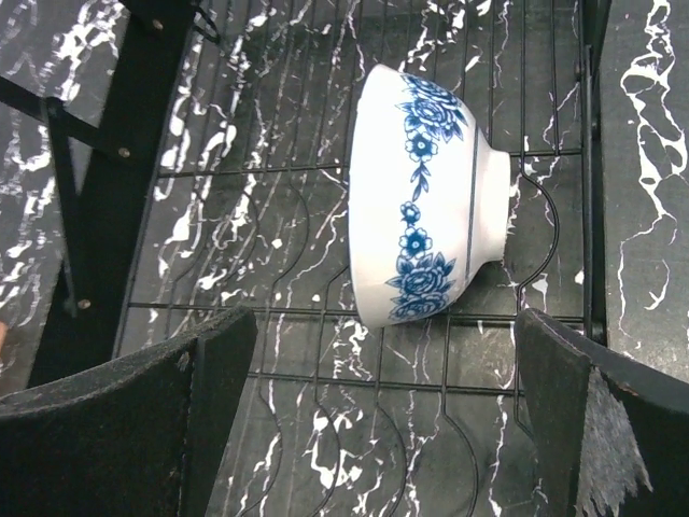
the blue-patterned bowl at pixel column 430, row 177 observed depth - 16.5 cm
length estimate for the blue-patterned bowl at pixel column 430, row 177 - 9.4 cm
